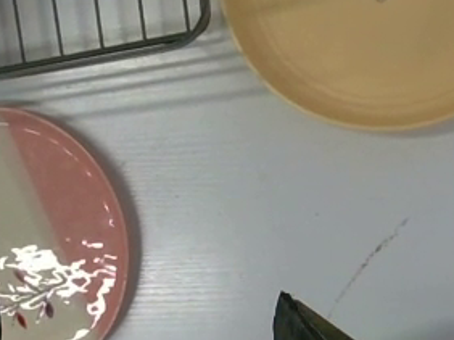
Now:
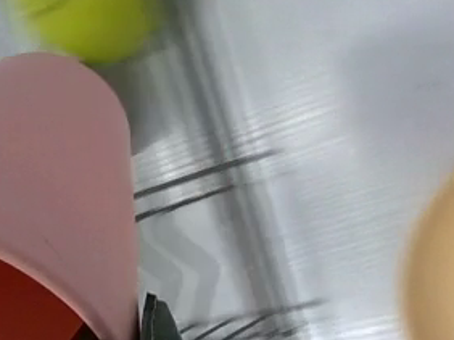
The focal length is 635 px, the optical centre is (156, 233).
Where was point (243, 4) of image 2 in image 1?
out of view
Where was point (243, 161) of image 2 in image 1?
out of view
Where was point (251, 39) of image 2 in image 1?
out of view
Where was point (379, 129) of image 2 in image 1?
out of view
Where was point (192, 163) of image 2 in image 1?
out of view
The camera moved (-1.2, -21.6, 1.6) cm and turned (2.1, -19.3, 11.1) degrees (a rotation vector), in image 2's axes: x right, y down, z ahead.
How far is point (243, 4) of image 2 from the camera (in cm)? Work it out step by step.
Match in image 1: out of view, so can't triangulate
Depth ≈ 39.0 cm
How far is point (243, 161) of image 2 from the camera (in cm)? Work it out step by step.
Match in image 1: out of view, so can't triangulate
Depth ≈ 41.2 cm
